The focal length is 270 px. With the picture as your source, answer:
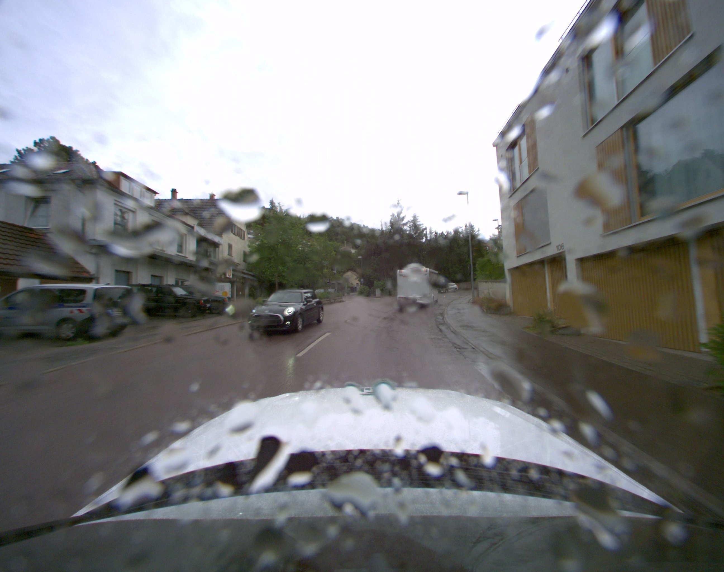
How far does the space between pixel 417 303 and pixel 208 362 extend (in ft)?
44.9

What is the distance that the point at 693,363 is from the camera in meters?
4.67

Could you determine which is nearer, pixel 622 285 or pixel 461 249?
pixel 622 285

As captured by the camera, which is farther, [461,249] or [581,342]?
[461,249]

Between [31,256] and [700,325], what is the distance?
22.0 metres

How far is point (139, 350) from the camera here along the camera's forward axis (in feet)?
21.3

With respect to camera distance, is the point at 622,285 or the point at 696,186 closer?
the point at 696,186

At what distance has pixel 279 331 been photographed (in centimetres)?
851

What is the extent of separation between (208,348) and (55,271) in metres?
11.4

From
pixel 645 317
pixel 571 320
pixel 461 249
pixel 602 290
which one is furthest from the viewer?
pixel 461 249

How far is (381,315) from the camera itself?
551 inches

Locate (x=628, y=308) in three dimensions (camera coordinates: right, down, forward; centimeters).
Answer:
(640, 58, 664)

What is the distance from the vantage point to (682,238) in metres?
5.42

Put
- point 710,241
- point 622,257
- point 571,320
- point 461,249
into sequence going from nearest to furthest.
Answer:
point 710,241 < point 622,257 < point 571,320 < point 461,249

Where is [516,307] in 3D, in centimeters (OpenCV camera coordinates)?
(715, 109, 1294)

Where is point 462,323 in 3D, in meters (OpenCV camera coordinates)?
(3.79, 1.52, 10.73)

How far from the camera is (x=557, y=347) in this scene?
6.29 metres

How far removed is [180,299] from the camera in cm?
1435

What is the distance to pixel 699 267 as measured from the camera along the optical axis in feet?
16.9

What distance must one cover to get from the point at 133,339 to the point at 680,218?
1327 centimetres

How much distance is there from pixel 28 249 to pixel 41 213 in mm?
2161

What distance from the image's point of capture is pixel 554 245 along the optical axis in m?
9.32

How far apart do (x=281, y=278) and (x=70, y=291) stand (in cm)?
2512
